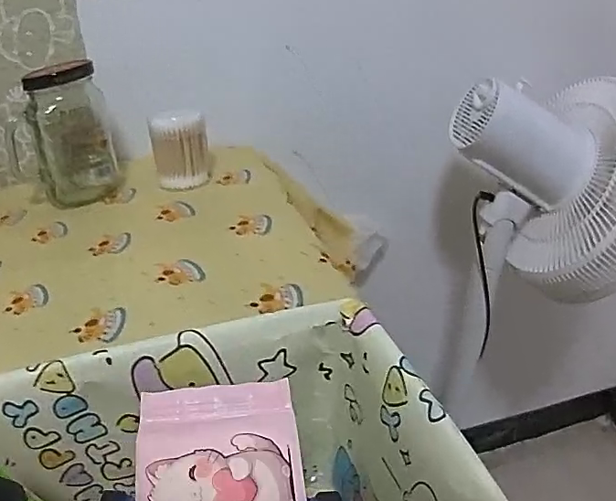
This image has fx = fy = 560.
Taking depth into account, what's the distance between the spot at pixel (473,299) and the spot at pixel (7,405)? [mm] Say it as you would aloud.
Eight hundred thirty-five millimetres

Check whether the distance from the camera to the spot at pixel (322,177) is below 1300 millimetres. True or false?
True

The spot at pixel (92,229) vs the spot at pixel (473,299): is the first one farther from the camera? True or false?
False

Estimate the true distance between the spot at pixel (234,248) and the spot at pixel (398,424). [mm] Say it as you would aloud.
Two hundred ninety-nine millimetres

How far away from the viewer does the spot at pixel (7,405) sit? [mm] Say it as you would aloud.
One hundred fifty-five millimetres

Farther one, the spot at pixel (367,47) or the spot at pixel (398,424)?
The spot at pixel (367,47)

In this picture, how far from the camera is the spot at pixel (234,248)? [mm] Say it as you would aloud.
Four hundred thirty-seven millimetres

